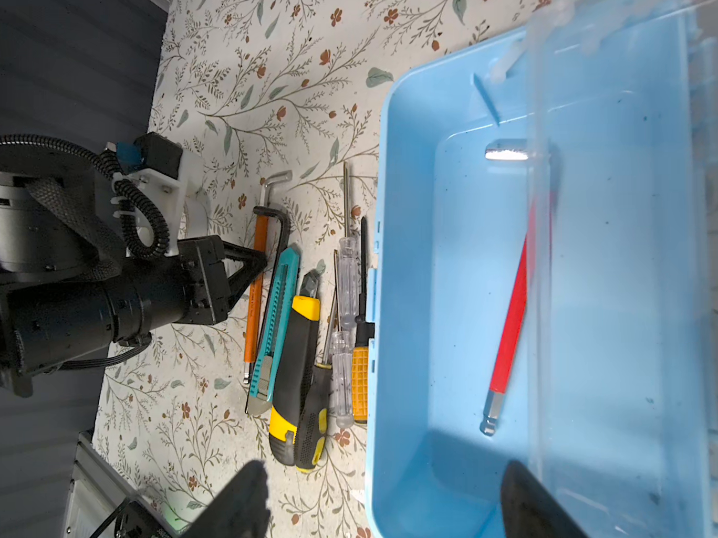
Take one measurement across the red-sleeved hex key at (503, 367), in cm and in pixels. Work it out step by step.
True size ≈ 10.7 cm
Opposite edges: (487, 434), (527, 268)
Size in pixels = √((527 − 487)² + (434 − 268)²) = 171 px
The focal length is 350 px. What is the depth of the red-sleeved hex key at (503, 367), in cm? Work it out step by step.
Depth = focal length × true size ÷ size in pixels = 350 × 10.7 ÷ 171 = 21.9 cm
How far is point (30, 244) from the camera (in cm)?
19.0
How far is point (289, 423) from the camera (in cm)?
31.6
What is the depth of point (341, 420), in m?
0.289
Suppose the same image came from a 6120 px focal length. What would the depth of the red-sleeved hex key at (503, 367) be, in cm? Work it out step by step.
Depth = focal length × true size ÷ size in pixels = 6120 × 10.7 ÷ 171 = 382.9 cm
